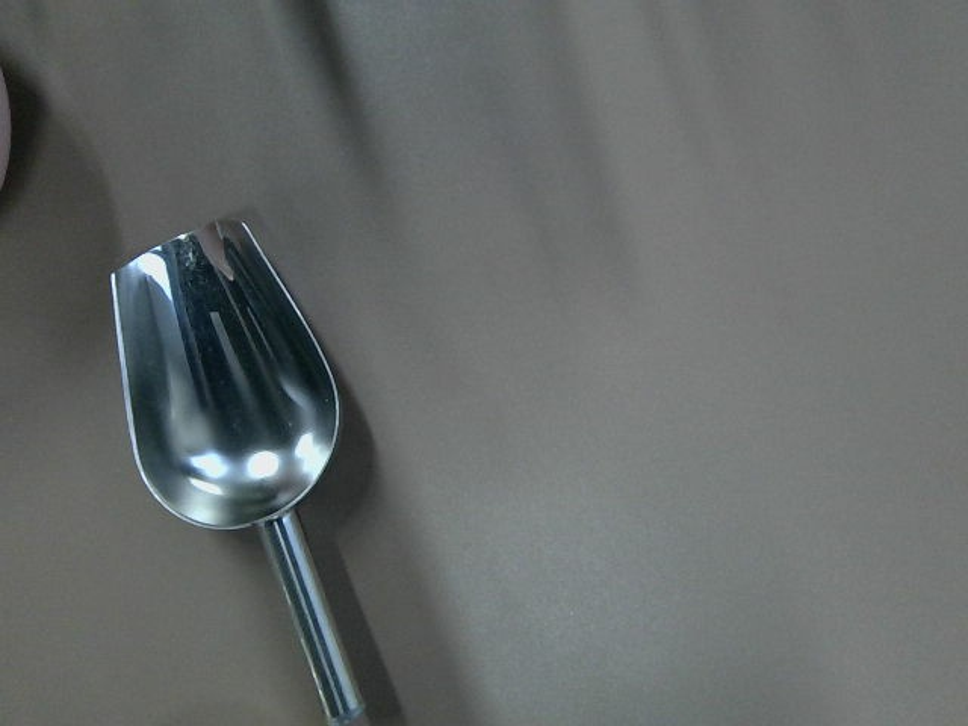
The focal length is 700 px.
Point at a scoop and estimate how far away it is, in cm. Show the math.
Position in the image: (230, 389)
Endpoints: (149, 487), (325, 466)
Size in the image = √((325 - 149)² + (487 - 466)²) = 177 px
True size ≈ 8.1 cm
Depth = focal length × true size / size in the image = 700 × 8.1 / 177 = 32.0 cm
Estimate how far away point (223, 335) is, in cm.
32.9
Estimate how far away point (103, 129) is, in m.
0.349
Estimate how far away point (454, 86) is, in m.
0.346
